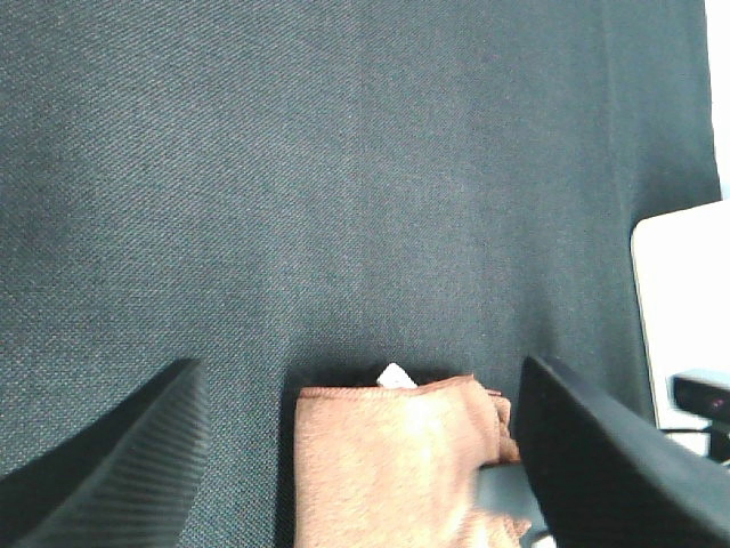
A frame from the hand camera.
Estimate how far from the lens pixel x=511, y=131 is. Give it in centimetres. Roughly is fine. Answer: Approx. 42 centimetres.
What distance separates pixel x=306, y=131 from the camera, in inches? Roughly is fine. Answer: Approx. 12 inches.
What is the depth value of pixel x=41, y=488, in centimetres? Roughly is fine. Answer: Approx. 7 centimetres.
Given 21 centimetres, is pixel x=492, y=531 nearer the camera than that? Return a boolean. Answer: False
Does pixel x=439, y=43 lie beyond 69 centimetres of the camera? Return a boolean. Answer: False
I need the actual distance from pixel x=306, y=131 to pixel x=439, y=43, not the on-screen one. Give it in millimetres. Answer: Approx. 134 millimetres.
